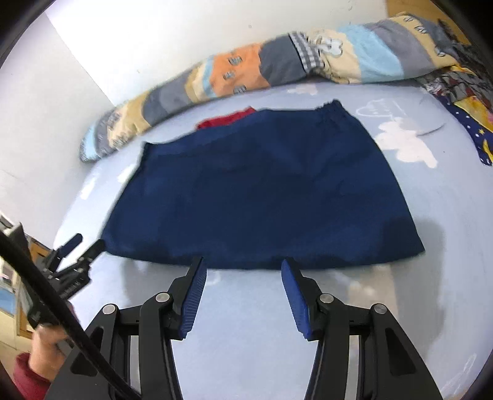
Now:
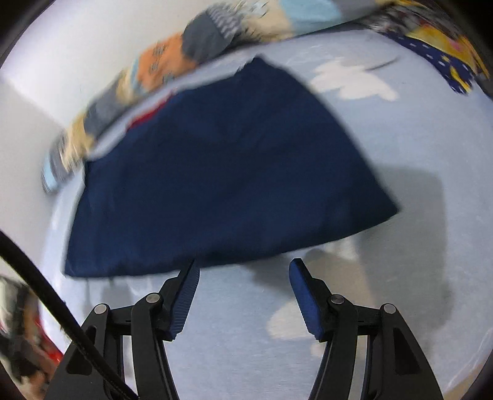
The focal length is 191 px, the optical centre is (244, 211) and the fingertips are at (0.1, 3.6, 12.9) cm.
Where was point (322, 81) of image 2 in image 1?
[383, 139]
